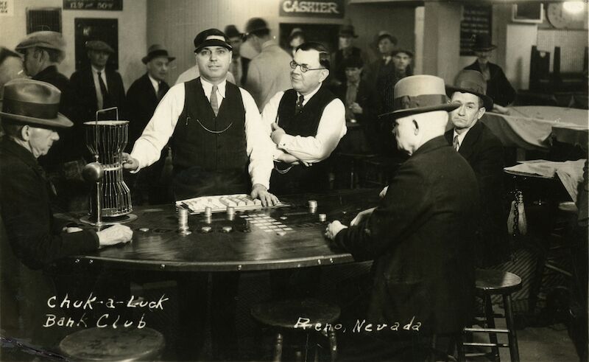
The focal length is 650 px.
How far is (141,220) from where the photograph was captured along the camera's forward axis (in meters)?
3.35

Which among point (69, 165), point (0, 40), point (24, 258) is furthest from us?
point (69, 165)

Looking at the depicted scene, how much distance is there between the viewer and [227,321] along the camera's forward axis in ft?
11.7

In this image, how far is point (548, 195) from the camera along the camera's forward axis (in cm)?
474

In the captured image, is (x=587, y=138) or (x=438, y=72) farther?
(x=438, y=72)

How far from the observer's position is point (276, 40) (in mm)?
8438

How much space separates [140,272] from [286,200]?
64.0 inches

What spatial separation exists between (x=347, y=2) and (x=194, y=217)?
6511mm

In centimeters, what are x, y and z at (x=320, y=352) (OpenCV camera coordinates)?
(16, 104, 395)

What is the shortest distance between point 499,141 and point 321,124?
49.6 inches

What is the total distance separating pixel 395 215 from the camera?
104 inches

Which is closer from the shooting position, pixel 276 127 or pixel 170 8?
pixel 276 127

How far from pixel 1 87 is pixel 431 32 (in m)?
4.69

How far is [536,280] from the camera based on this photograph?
4551 mm

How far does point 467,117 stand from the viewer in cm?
403

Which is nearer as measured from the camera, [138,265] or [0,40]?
[138,265]

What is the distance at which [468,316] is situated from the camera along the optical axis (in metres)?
2.83

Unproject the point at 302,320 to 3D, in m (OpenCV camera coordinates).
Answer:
(0.03, 0.61, 2.86)

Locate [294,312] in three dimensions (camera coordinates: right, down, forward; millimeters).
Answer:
(-2, 593, 2943)

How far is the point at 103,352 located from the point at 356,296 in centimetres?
155

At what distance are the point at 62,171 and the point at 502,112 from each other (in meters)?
4.57

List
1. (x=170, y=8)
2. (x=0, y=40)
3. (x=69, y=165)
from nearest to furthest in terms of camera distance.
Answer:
(x=0, y=40), (x=69, y=165), (x=170, y=8)

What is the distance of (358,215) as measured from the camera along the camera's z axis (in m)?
3.13
